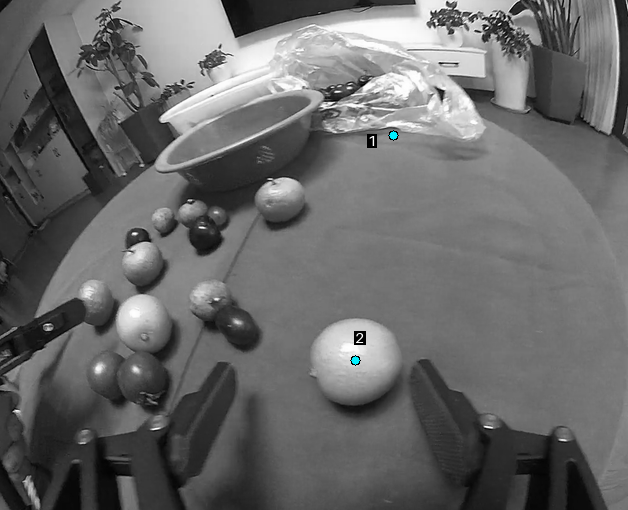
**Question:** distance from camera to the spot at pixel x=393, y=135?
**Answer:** 290 mm

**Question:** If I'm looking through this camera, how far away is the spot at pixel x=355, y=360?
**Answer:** 97 mm

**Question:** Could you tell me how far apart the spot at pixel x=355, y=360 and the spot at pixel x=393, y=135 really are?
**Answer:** 270 mm

